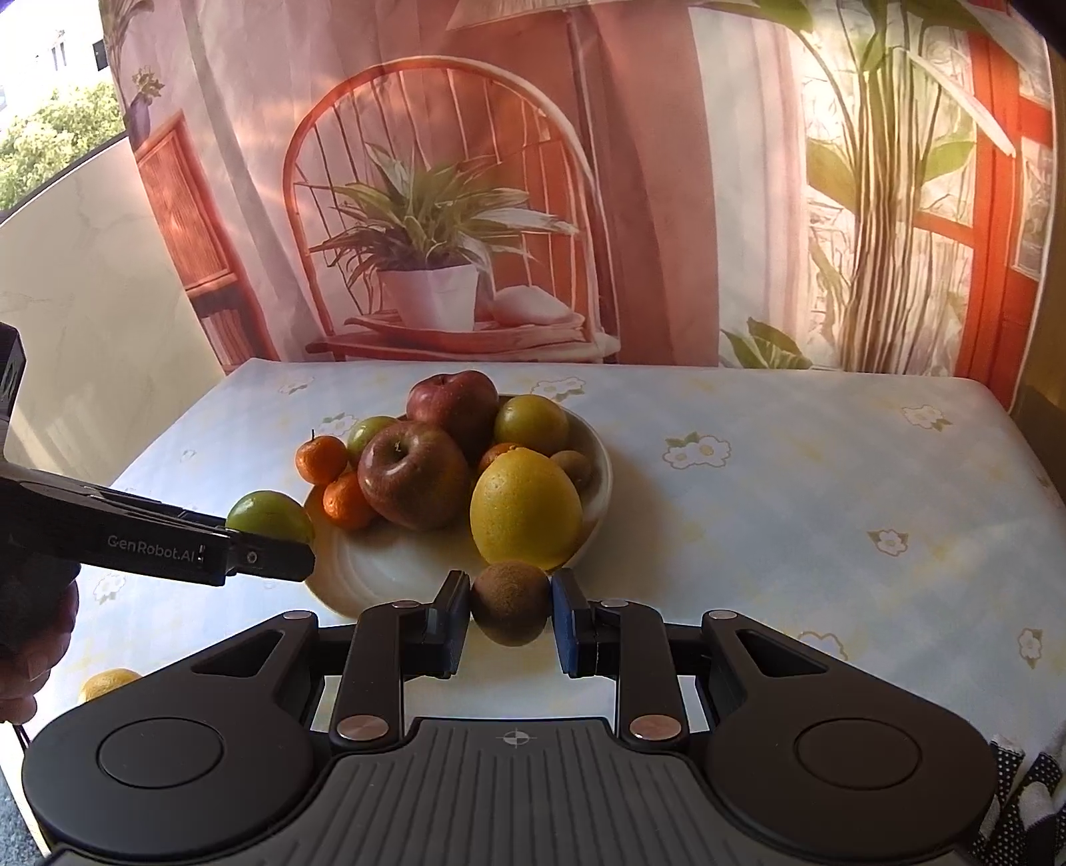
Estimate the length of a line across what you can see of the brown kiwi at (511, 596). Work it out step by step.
Physical size ≈ 2.2 cm
Edge pixels: (511, 561), (511, 645)
Apparent size = 645 − 561 = 84 px
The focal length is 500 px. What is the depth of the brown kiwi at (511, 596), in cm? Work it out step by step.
Distance = focal length × physical size ÷ apparent size = 500 × 2.2 ÷ 84 = 13.1 cm
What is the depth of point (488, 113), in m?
0.400
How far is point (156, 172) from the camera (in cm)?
54.9
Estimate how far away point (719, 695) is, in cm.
7.2
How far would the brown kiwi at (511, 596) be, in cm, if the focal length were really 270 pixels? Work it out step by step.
Distance = focal length × physical size ÷ apparent size = 270 × 2.2 ÷ 84 = 7.1 cm
